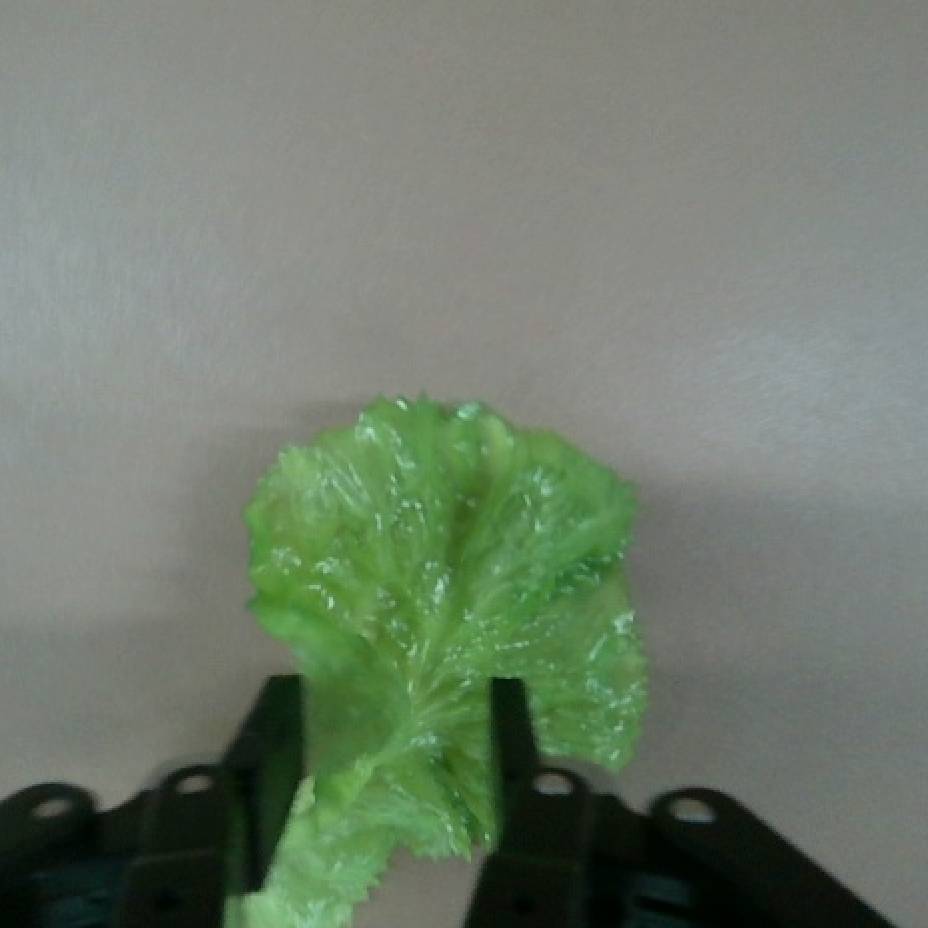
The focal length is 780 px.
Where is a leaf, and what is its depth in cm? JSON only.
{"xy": [455, 550], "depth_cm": 19.3}
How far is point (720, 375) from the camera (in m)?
0.23
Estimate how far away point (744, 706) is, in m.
0.23
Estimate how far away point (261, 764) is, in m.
0.13
